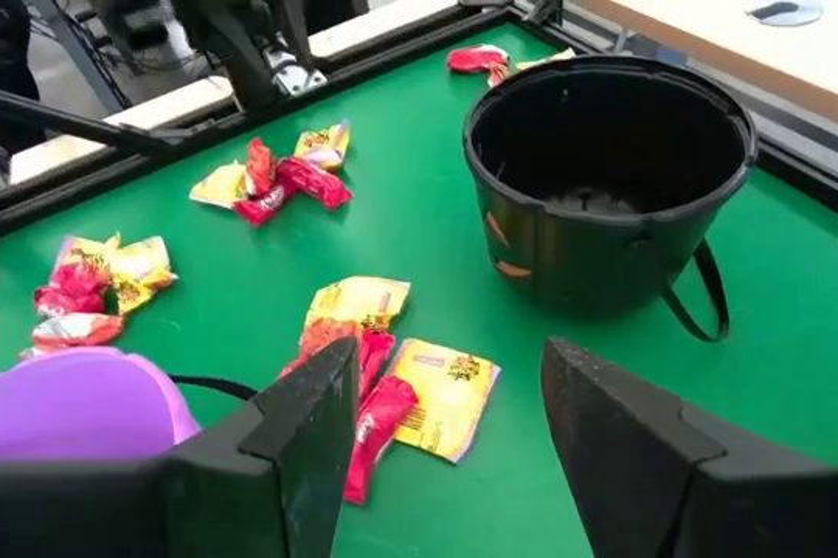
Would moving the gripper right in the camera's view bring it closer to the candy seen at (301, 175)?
no
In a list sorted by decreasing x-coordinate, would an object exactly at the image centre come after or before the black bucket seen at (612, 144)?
after
